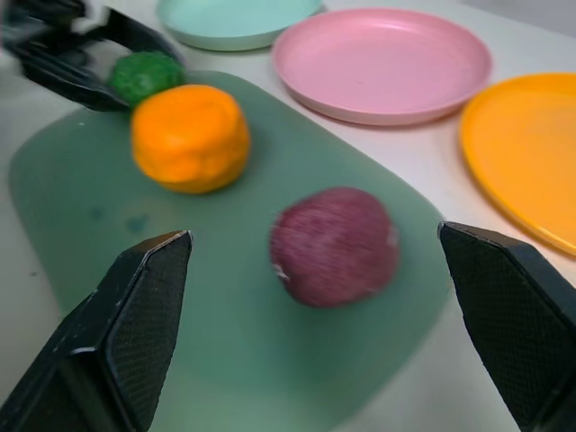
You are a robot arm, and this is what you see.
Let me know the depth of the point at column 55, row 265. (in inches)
8.3
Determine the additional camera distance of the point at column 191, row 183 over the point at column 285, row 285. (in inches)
1.6
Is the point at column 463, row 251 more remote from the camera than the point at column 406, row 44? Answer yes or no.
No.
